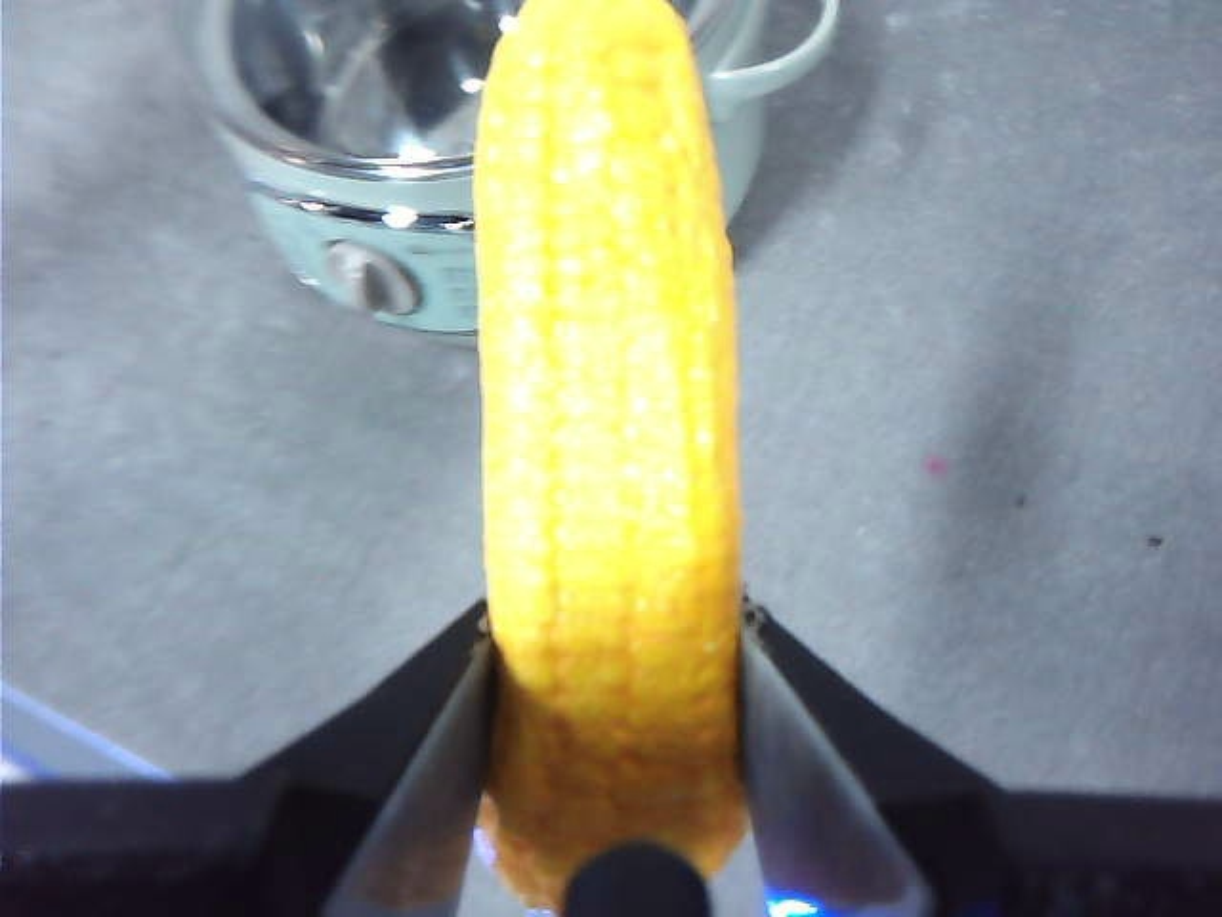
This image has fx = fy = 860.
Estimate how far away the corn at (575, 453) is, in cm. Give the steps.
Physical size ≈ 3.2 cm
Edges: (481, 454), (737, 452)
Apparent size = √((737 − 481)² + (454 − 452)²) = 256 px
Distance = focal length × physical size / apparent size = 860 × 3.2 / 256 = 10.8 cm
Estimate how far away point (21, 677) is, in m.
0.392
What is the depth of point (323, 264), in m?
0.356
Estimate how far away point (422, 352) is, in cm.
43.6
